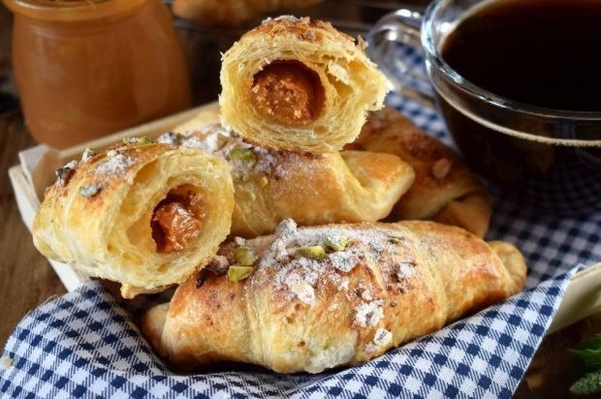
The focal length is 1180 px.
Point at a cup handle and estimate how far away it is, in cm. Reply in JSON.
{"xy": [390, 59], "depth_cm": 50.8}
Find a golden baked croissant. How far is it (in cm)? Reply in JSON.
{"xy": [331, 295], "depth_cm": 35.3}
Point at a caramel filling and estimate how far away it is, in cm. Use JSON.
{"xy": [288, 92], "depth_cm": 36.1}
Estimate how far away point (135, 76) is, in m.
0.469
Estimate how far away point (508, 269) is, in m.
0.392
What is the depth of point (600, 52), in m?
0.414
